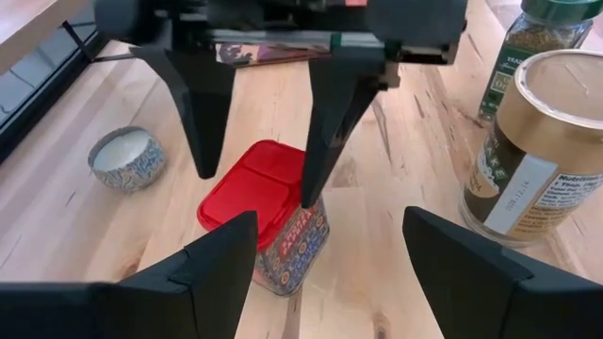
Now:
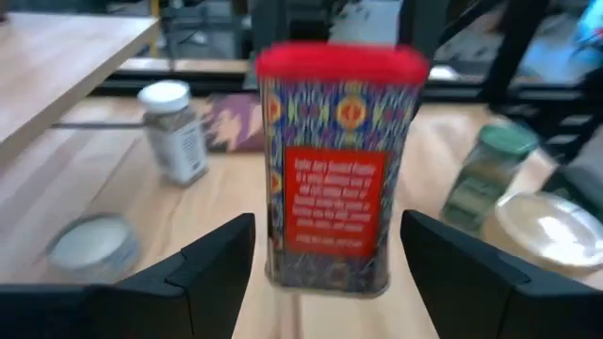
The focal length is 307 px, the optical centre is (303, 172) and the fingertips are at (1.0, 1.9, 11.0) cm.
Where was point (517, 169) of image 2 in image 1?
[582, 30]
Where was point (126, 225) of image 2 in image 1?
[150, 136]
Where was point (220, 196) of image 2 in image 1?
[241, 107]
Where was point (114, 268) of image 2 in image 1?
[142, 173]
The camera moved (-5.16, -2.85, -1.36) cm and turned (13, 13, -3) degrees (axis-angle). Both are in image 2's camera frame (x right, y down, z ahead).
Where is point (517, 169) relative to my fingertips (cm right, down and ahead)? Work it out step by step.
Match in image 1: (582, 30)
Lens distortion: small
With the camera's turn undone = (582, 30) rotated by (-13, -13, 3) degrees = (467, 132)
Parallax in x = 467 - 517 = -50 px
Pixels from centre = 467 - 303 = 164 px
Depth = (focal length × move right - pixels from centre × move ahead) / parallax = (307 × (-5.16) - 164 × (-1.36)) / (-50) = (-1584.12 - (-223.04)) / (-50) = -1361.08 / (-50) = 27.2 cm
Right of the camera ≈ 19.2 cm
Down from the camera ≈ -0.3 cm
From the fingertips = (right, down, depth) - fingertips = (19.2, -0.3, 27.2) - (1.0, 1.9, 11.0) = (18.2, -2.2, 16.2) cm
Between the fingers? no
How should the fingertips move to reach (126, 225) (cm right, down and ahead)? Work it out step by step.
Match in image 1: (150, 136)
Lens distortion: small
With the camera's turn undone = (150, 136) rotated by (-13, -13, 3) degrees = (52, 195)
Parallax in x = 52 - 126 = -74 px
Pixels from centre = 52 - 303 = -251 px
Depth = (focal length × move right - pixels from centre × move ahead) / parallax = (307 × (-5.16) - (-251) × (-1.36)) / (-74) = (-1584.12 - 341.36) / (-74) = -1925.48 / (-74) = 26.0 cm
Right of the camera ≈ -15.2 cm
Down from the camera ≈ 4.5 cm
From the fingertips = (right, down, depth) - fingertips = (-15.2, 4.5, 26.0) - (1.0, 1.9, 11.0) = (-16.2, 2.6, 15.0) cm
Between the fingers? no
